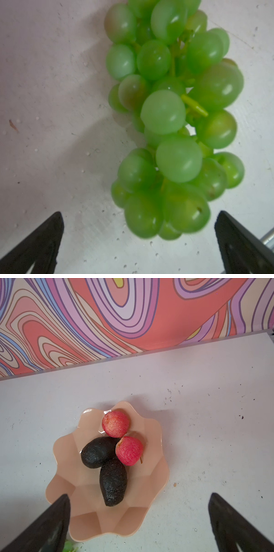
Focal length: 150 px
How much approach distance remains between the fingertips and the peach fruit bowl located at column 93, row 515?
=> approx. 12.0 cm
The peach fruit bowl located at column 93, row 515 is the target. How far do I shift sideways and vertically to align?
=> 8.4 cm to the left; 20.7 cm down
